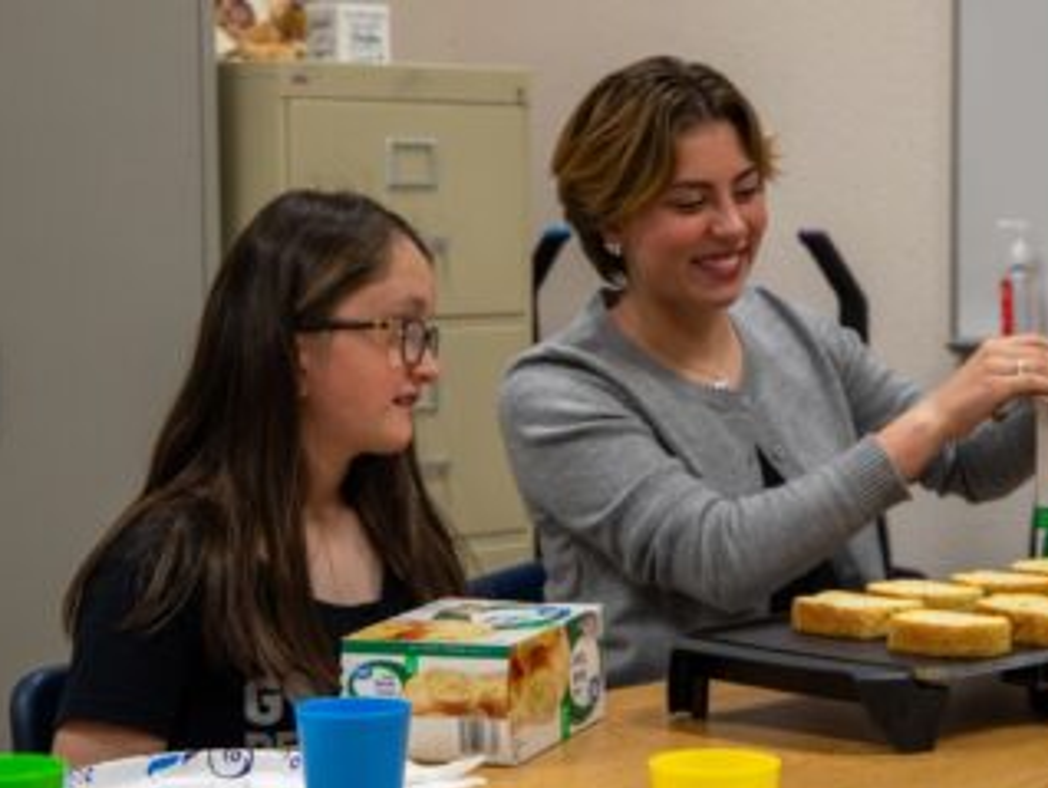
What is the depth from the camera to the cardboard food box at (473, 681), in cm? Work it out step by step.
Edges: (340, 681), (606, 681)
True size parallel to the image plane: about 22.2 cm
Apparent size = 606 - 340 = 266 px
Focal length: about 3240 px
Distance from the camera = focal length * true size / apparent size = 3240 * 22.2 / 266 = 270.4 cm
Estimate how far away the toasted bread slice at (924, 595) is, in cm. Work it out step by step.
Edges: (865, 587), (980, 598)
True size parallel to the image plane: about 10.7 cm
Apparent size = sqrt((980 - 865)^2 + (598 - 587)^2) = 116 px
Distance from the camera = focal length * true size / apparent size = 3240 * 10.7 / 116 = 298.9 cm
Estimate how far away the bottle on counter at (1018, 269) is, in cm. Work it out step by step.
Edges: (1018, 218), (1020, 333)
True size parallel to the image plane: about 17.3 cm
Apparent size = sqrt((1020 - 1018)^2 + (333 - 218)^2) = 115 px
Distance from the camera = focal length * true size / apparent size = 3240 * 17.3 / 115 = 487.4 cm
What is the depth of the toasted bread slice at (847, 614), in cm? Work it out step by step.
Edges: (802, 596), (916, 607)
True size parallel to the image plane: about 10.5 cm
Apparent size = sqrt((916 - 802)^2 + (607 - 596)^2) = 115 px
Distance from the camera = focal length * true size / apparent size = 3240 * 10.5 / 115 = 295.8 cm
